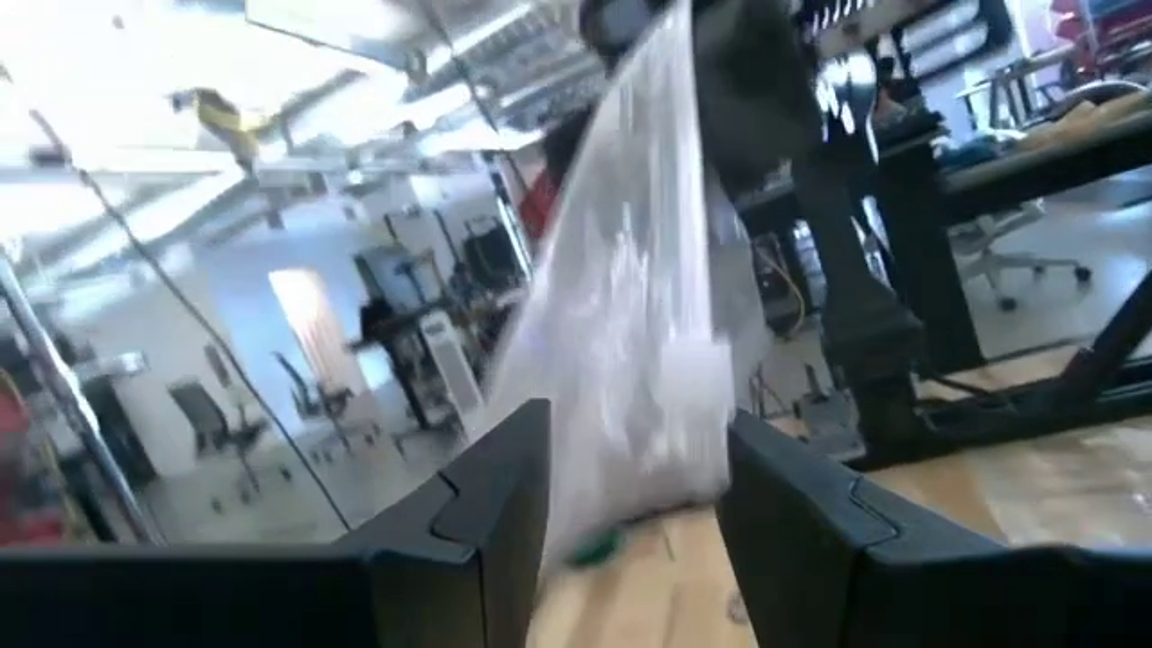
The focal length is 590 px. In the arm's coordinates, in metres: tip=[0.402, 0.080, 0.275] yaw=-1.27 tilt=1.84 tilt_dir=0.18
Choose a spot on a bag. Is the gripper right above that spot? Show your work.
Bag: at (618, 350)
Where the gripper would land: (635, 432)
Error right in the picture ≈ 0.004 m
Error up in the picture ≈ 0.006 m
Picture right, in the arm's axes = (cos(yaw), sin(yaw)) = (cos(-1.27), sin(-1.27)) = (0.296, -0.955)
Picture up, in the arm's axes = (-sin(yaw), cos(yaw)) = (0.955, 0.296)
Move = error right × picture right + error up × picture up = 0.004 × (0.296, -0.955) + 0.006 × (0.955, 0.296) = (0.007, -0.002) m
New position = tip + move = (0.402, 0.080) + (0.007, -0.002) = (0.409, 0.078) m
Length of the move = √(0.007² + (-0.002)²) = 0.007 m
Lined up (within 0.02 m)? 0.007 < 0.02, so yes
